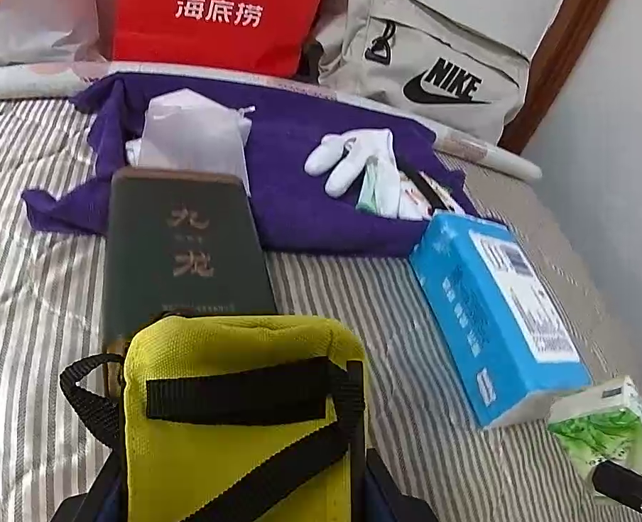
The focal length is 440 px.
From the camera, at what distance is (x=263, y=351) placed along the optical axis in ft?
0.380

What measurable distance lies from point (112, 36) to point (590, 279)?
2.288 ft

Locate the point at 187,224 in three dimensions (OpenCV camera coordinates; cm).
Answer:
(-6.6, -1.9, 21.1)

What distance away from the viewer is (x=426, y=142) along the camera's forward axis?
493 mm

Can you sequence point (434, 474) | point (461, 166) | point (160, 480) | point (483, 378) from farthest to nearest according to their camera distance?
1. point (461, 166)
2. point (483, 378)
3. point (434, 474)
4. point (160, 480)

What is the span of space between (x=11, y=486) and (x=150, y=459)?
12.2 cm

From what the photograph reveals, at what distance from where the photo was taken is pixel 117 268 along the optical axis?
179 millimetres

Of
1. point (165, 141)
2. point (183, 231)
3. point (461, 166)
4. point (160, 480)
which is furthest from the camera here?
point (461, 166)

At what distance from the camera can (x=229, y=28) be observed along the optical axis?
1.489 feet

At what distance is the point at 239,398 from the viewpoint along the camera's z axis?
110mm

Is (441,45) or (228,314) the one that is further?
(441,45)

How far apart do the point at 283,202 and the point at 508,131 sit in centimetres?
70.5

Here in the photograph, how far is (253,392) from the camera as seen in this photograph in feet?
0.367

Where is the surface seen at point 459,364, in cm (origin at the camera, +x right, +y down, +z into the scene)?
(10.1, 7.0, 29.8)

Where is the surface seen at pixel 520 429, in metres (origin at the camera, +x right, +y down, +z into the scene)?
(0.156, 0.117, 0.290)

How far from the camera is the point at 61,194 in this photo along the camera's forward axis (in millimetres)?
283

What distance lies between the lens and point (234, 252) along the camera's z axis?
21.0cm

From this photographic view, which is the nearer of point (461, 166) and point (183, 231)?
point (183, 231)

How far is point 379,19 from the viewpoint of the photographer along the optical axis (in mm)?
506

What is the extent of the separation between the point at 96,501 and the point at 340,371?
7.3 centimetres

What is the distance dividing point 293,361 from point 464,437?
20.1cm

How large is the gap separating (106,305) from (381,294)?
212mm

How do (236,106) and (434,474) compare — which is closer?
(434,474)
